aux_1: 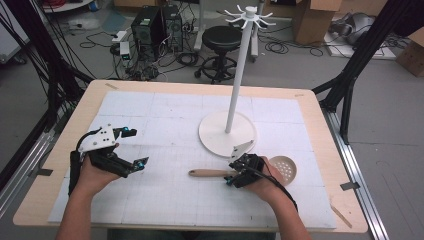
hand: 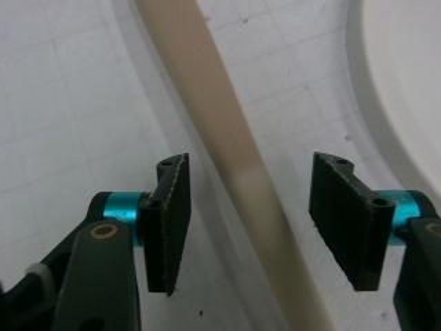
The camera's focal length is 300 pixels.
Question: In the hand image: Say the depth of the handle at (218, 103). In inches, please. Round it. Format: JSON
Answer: {"result_in": 5}

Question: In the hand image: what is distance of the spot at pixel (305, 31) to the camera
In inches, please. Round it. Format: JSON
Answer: {"result_in": 5}

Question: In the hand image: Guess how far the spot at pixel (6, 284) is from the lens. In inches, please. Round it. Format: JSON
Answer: {"result_in": 4}

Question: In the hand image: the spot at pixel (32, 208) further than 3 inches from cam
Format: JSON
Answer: {"result": true}

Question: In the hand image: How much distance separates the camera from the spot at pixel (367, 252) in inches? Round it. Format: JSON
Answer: {"result_in": 3}

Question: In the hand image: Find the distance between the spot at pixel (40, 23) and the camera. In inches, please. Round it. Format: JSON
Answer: {"result_in": 5}

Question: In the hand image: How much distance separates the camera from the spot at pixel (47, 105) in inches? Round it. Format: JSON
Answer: {"result_in": 5}

